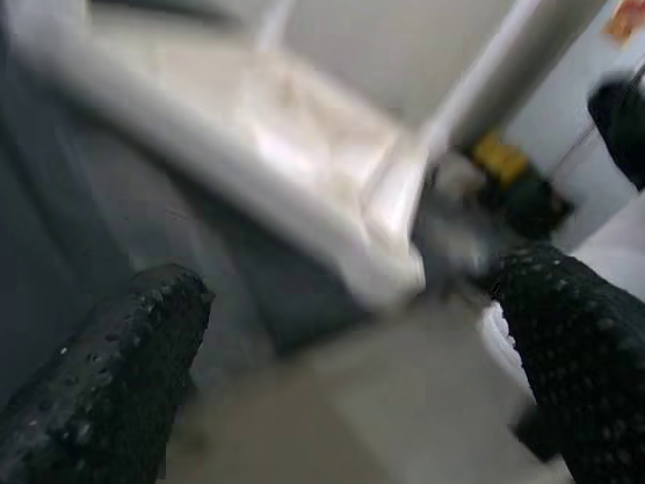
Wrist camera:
Which is closer to where the photo was taken from, the surface at [288, 283] or the surface at [614, 336]?
the surface at [614, 336]
Guess how far the surface at [157, 384] is from the lens.
7 centimetres
For this image, is the surface at [111, 378] less than 9 centimetres away from the camera?
yes
If I'm looking through this camera, how far away is the surface at [73, 201]?
30 centimetres
